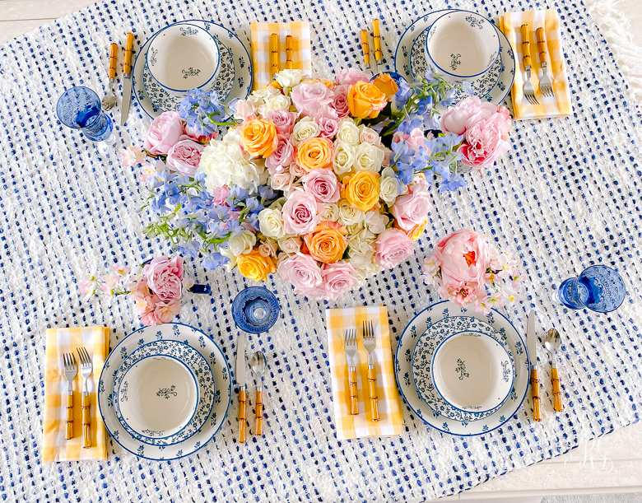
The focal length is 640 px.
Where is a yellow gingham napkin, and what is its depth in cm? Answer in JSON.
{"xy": [60, 394], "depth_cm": 131.7}
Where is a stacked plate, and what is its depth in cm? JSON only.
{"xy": [164, 391], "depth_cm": 130.9}
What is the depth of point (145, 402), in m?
1.30
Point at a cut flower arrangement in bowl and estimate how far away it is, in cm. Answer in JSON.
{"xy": [309, 174], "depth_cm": 93.1}
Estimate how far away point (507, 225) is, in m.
1.40
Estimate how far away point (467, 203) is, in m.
1.41
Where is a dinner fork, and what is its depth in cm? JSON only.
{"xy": [86, 396], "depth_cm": 130.6}
